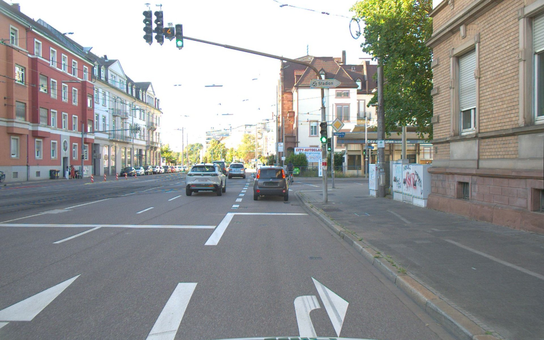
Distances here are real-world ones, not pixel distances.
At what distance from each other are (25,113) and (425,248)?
46.7 meters

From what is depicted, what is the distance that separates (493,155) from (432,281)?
6387 millimetres

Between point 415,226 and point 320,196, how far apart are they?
11.3m

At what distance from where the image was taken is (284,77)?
79199 millimetres

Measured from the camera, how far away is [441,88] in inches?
559

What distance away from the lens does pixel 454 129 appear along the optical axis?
13.2 meters

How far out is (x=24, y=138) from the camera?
45.9 meters

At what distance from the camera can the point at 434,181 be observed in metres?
14.7

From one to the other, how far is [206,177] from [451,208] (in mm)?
12106

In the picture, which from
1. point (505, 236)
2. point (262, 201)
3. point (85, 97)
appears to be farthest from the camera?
point (85, 97)

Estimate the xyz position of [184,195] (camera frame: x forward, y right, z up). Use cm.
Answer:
(2339, -471, -136)

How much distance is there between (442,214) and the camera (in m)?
12.9

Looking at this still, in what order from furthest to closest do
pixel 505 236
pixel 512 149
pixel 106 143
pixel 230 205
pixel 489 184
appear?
pixel 106 143
pixel 230 205
pixel 489 184
pixel 512 149
pixel 505 236

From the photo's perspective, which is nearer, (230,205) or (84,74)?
(230,205)

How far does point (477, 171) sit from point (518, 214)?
6.51 feet

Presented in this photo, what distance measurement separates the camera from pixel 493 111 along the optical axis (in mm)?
11009

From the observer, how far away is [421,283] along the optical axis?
575cm

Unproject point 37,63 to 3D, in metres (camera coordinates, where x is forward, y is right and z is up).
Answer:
(47.54, -24.83, 10.32)

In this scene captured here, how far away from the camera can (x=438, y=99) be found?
1449 centimetres

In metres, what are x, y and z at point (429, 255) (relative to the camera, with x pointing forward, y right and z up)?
(7.42, 2.49, -1.37)

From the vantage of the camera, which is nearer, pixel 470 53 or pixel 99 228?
pixel 99 228

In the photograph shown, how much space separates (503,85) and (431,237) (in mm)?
4007

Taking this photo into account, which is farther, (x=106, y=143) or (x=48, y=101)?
(x=106, y=143)
